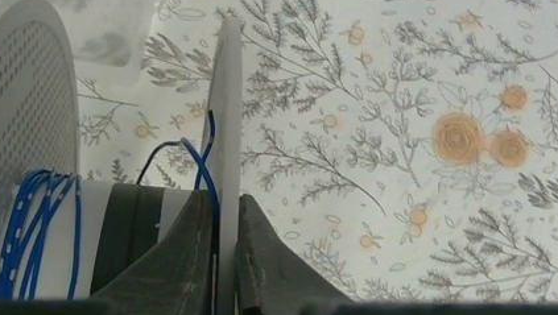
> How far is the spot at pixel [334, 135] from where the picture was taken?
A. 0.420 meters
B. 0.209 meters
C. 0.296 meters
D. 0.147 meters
A
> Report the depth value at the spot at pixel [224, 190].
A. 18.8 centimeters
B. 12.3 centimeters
B
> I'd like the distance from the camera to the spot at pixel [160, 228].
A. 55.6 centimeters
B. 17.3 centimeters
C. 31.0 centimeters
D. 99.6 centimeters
B
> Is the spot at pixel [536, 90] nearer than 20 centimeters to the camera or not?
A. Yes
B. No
B
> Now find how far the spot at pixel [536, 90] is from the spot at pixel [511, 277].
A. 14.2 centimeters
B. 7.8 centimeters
A
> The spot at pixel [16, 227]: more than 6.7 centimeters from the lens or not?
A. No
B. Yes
B
